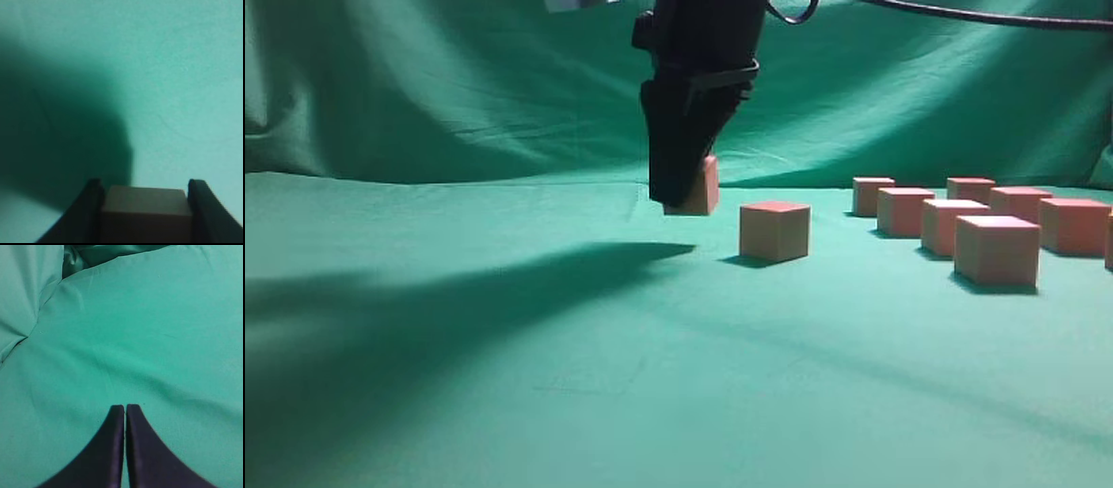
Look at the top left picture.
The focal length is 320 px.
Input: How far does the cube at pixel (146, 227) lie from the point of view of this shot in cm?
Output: Maybe 10.1 centimetres.
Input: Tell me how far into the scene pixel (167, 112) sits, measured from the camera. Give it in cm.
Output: About 15.6 centimetres from the camera.
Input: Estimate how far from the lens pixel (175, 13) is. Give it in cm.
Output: The depth is 15.1 centimetres.
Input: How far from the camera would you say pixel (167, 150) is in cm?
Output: Looks like 15.8 centimetres.
